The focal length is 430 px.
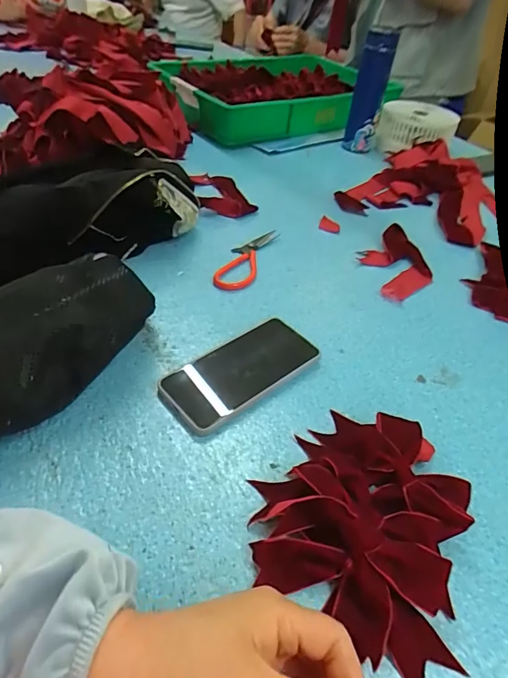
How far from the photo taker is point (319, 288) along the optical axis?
1.882ft

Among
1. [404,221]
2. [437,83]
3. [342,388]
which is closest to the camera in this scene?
[342,388]

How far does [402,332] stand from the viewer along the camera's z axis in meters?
0.518

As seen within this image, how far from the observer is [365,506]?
1.114ft

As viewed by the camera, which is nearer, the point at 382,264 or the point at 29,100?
the point at 382,264

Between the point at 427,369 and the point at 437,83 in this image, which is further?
the point at 437,83

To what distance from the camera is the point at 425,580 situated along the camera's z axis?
11.76 inches

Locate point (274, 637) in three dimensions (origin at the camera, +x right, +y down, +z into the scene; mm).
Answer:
(11, 150, 218)

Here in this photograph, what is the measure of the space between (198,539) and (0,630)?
14.3cm

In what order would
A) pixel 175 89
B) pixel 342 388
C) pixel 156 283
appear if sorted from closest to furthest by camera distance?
pixel 342 388 < pixel 156 283 < pixel 175 89

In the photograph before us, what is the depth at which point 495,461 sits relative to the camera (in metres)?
0.401

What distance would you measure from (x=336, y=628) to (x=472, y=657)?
13.3 centimetres

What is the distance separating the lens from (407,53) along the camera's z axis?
1060mm

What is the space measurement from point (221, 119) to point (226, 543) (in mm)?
815

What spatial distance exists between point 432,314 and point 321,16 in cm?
128.1

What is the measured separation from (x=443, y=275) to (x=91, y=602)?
564 millimetres

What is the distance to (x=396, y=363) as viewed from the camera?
481 millimetres

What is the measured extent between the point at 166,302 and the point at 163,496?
246mm

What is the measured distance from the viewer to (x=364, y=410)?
430mm

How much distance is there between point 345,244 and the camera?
65.6cm

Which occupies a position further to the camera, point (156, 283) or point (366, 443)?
point (156, 283)

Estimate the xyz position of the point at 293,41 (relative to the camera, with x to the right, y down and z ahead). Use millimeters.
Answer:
(123, -923, 1345)

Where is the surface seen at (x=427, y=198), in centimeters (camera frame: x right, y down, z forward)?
(30.8, -24.9, 77.1)
